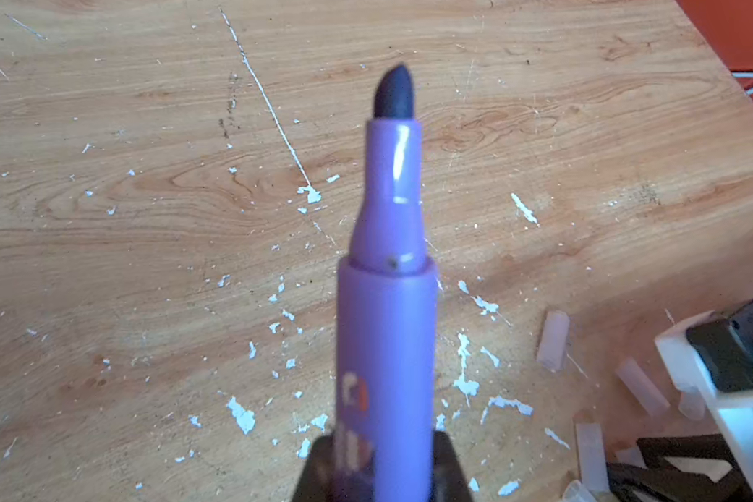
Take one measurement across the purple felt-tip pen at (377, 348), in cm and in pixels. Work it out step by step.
Physical size: about 1.4 cm
Edge pixels: (336, 348), (434, 350)
Size in the image = sqrt((434 - 336)^2 + (350 - 348)^2) = 98 px
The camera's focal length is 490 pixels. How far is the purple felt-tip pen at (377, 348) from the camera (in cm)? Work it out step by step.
Depth = focal length * physical size / size in the image = 490 * 1.4 / 98 = 7.0 cm
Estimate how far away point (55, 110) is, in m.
0.325
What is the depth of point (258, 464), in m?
0.265
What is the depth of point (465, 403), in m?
0.312
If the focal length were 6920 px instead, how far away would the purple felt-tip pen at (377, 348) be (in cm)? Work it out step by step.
Depth = focal length * physical size / size in the image = 6920 * 1.4 / 98 = 98.9 cm
